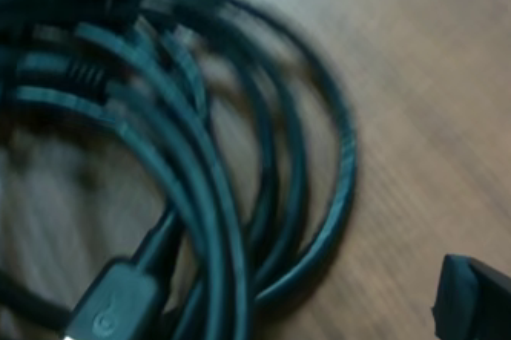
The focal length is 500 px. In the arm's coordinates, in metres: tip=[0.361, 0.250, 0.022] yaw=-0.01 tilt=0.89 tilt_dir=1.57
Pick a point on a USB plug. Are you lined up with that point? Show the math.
USB plug: pixel (112, 322)
Where the gripper would land if it went straight down: (207, 286)
Error right in the image ≈ -0.018 m
Error up in the image ≈ -0.007 m
Image right, in the arm's axes = (cos(yaw), sin(yaw)) = (cos(-0.01), sin(-0.01)) = (1.000, -0.010)
Image up, in the arm's axes = (-sin(yaw), cos(yaw)) = (0.010, 1.000)
Move = error right * image right + error up * image up = -0.018 * (1.000, -0.010) + (-0.007) * (0.010, 1.000) = (-0.018, -0.007) m
Target = tip + move = (0.361, 0.250) + (-0.018, -0.007) = (0.343, 0.243) m
Length of the move = sqrt((-0.018)^2 + (-0.007)^2) = 0.019 m
Lined up (within 0.02 m)? 0.019 < 0.02, so yes
